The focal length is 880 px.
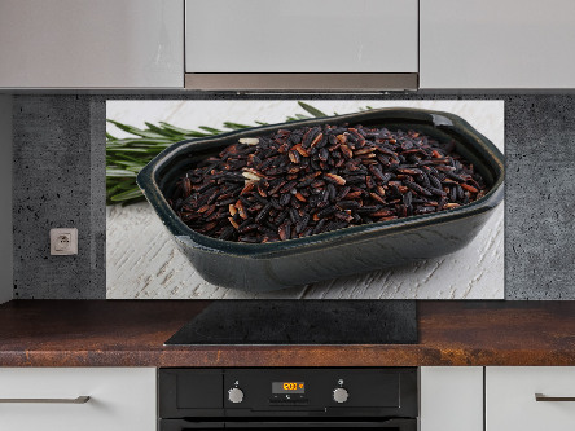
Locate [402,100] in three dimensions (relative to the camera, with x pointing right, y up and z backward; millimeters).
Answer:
(301, 304, -2311)

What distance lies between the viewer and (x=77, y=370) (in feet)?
6.00

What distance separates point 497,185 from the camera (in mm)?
2222

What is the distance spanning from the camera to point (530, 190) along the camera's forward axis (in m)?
2.30

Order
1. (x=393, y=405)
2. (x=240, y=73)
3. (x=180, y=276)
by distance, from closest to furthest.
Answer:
(x=393, y=405)
(x=240, y=73)
(x=180, y=276)

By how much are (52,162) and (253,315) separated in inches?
29.2

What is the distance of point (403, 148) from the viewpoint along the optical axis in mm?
2249

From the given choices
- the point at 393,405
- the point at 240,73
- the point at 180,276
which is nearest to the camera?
the point at 393,405

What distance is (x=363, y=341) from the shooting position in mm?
1773

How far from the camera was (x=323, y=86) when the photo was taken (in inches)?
79.2

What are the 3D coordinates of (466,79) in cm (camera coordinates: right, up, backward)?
(40, 31, -197)

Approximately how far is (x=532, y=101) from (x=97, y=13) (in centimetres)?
110

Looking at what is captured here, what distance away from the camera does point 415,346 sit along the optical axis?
1.72 metres

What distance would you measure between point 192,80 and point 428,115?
0.63m

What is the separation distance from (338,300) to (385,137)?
0.45 meters

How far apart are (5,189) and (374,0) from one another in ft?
3.70

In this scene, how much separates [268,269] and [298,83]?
1.72 feet

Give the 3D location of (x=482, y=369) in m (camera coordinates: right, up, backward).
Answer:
(0.38, -0.31, -1.71)

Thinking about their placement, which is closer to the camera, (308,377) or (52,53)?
(308,377)

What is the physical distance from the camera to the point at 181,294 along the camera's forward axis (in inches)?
96.0

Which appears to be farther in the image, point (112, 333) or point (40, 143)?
point (40, 143)

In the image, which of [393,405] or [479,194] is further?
[479,194]

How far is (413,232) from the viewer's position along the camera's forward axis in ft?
7.08
